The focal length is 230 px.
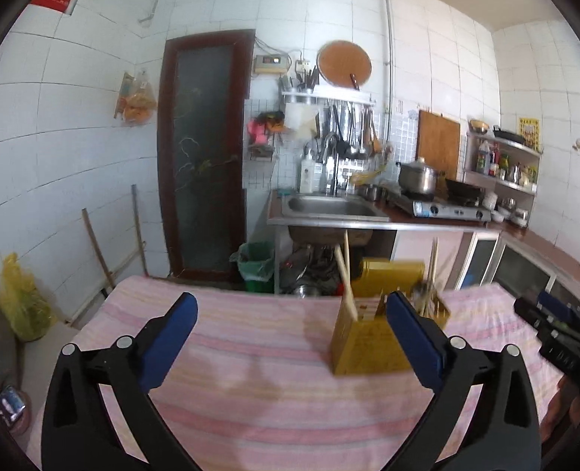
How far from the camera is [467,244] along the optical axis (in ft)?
3.629

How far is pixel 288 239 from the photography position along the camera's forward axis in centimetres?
130.4

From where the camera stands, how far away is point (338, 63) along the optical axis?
1.165m

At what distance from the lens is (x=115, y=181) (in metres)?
1.192

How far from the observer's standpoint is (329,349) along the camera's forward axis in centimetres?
35.2

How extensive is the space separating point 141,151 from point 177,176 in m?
0.357

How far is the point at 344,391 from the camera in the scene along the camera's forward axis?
274 millimetres

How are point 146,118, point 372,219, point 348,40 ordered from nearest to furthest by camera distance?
point 372,219
point 348,40
point 146,118

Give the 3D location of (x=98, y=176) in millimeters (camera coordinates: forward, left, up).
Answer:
(1002, 1159, 344)

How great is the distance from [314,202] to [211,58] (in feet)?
3.931

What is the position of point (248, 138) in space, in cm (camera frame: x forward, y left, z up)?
(136.6, 26.5, 61.4)

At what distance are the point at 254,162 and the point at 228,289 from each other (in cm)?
93.8

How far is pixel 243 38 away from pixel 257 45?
4.53 inches

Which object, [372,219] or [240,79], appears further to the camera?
[240,79]

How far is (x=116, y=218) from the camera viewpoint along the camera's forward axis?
1249 millimetres

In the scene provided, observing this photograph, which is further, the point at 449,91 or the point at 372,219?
the point at 449,91

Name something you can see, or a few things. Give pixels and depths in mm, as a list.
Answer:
- green bin [255, 267]: 1273 mm
- yellow slotted utensil holder [369, 347]: 270 mm
- dark door [204, 160]: 1419 mm
- pink striped tablecloth [253, 366]: 311 mm

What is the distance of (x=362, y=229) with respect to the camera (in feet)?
3.585
